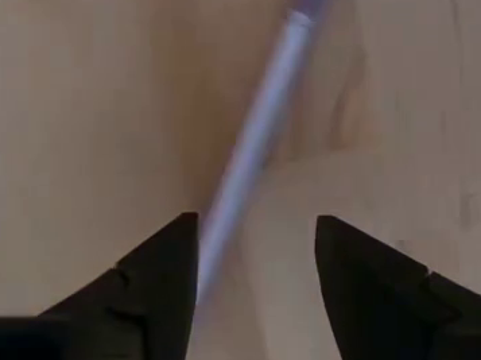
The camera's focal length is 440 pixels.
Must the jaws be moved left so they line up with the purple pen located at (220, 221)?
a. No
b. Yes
b. Yes
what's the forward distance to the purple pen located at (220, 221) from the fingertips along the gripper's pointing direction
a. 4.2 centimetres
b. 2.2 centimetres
b. 2.2 centimetres
